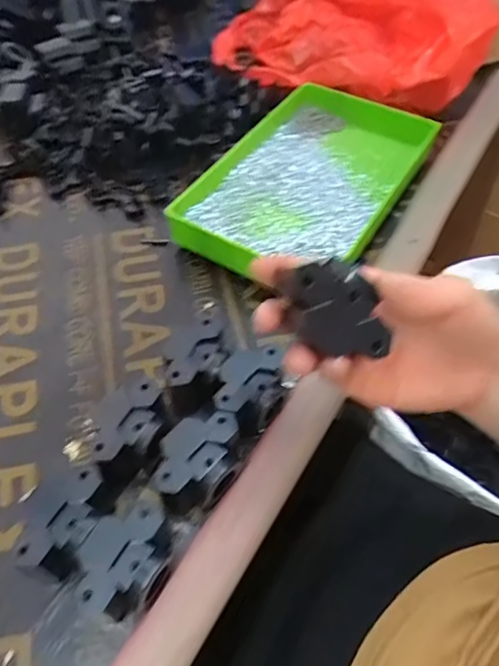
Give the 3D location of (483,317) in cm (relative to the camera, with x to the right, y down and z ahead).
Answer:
(12.1, -0.8, 25.7)

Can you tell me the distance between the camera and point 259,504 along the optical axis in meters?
0.291

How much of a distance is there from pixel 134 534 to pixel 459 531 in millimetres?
353

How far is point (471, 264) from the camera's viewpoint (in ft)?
2.099

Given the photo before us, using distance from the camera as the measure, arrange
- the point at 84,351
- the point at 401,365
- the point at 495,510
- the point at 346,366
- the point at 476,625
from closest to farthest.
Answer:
the point at 346,366
the point at 401,365
the point at 476,625
the point at 84,351
the point at 495,510

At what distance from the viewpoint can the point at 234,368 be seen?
31.5cm

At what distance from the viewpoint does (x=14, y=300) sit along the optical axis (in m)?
0.393

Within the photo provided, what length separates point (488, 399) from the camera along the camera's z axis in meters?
0.284

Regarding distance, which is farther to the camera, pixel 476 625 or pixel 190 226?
pixel 190 226

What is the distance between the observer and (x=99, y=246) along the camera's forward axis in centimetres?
42.7

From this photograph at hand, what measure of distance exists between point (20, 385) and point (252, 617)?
34.2cm

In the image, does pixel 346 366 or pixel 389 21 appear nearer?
pixel 346 366

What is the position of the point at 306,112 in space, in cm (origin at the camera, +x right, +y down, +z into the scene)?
(5.7, -22.2, 49.9)

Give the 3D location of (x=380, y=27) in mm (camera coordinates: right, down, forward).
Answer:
(140, -327, 531)

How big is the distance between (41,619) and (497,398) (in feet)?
0.921

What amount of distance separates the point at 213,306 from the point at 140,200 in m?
0.147

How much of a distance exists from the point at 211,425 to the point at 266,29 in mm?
551

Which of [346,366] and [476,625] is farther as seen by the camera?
[476,625]

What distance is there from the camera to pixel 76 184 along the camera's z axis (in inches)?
18.72

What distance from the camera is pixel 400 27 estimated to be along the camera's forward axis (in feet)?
1.599

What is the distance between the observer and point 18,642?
10.27 inches

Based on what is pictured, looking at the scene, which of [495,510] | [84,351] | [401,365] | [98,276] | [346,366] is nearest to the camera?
[346,366]

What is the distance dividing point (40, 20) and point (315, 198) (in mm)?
428
